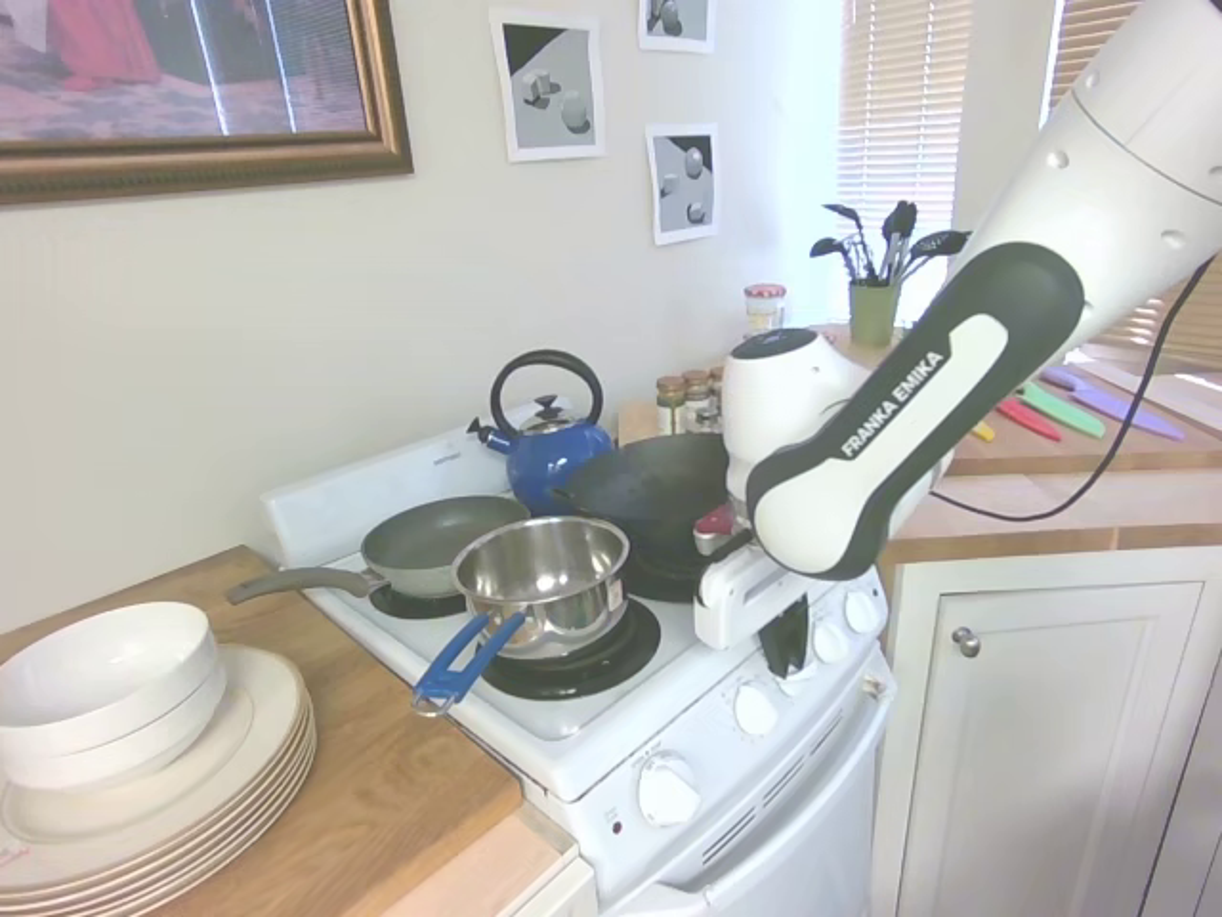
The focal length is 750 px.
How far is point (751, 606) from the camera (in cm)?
64.6
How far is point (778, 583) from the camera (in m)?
0.66
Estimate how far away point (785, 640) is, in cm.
71.4
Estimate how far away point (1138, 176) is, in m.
0.35
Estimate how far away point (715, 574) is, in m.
0.62
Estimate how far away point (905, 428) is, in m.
0.43
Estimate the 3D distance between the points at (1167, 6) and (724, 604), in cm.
45.7
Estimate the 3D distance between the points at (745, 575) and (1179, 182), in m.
0.39
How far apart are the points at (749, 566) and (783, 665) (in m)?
0.16
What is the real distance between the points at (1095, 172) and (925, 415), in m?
0.14
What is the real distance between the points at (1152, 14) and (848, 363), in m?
0.27
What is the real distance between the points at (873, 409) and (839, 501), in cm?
6.3
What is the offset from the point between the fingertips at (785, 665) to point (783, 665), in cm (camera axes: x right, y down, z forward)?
-0.7, -0.6, -2.1
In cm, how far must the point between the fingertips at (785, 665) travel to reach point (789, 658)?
2.6
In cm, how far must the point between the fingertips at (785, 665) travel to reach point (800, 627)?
5.1
